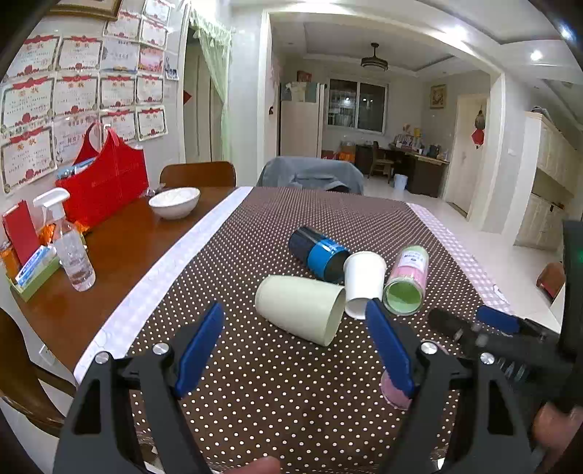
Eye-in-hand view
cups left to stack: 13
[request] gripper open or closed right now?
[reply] The gripper is open.
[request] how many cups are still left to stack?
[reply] There are 13 cups left to stack.
[request] Let me know the depth of the cream cup at (301, 308).
[reply] It's about 24.8 cm away.
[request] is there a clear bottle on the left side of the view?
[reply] Yes, a clear bottle is standing on the brown surface at the left.
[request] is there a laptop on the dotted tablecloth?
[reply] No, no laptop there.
